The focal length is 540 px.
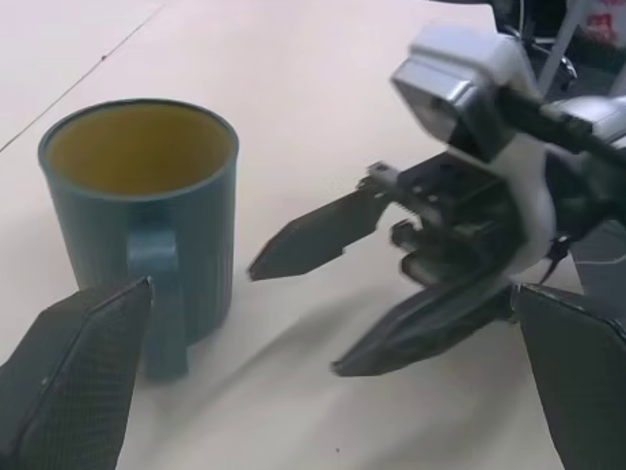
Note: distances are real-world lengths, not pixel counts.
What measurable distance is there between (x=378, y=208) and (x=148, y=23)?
478mm

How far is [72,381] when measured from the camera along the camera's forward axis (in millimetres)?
66

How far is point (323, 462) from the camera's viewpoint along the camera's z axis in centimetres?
22.7

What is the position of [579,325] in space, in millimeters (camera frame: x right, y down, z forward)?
(40, 14, 81)

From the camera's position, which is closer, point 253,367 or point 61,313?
point 61,313

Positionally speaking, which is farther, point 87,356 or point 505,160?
point 505,160

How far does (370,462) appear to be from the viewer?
22.9cm

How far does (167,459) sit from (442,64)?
0.628ft

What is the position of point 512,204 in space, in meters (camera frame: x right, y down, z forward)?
(0.083, -0.013, 0.225)

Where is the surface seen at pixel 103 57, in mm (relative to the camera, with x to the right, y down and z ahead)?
(-209, -177, 538)

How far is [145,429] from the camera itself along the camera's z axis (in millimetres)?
230

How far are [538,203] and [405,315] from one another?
7.7cm

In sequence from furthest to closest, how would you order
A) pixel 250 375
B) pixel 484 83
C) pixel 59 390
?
pixel 250 375 > pixel 484 83 > pixel 59 390

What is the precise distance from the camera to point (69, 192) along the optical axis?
0.208m

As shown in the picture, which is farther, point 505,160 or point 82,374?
point 505,160

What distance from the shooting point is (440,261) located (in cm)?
24.9

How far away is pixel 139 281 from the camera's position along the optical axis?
0.096m

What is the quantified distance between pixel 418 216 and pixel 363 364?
7.9 centimetres

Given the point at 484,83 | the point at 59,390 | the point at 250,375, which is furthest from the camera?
the point at 250,375

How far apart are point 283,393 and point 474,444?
0.091m

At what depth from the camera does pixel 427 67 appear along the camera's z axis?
19.6cm

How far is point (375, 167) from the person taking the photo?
25.9cm
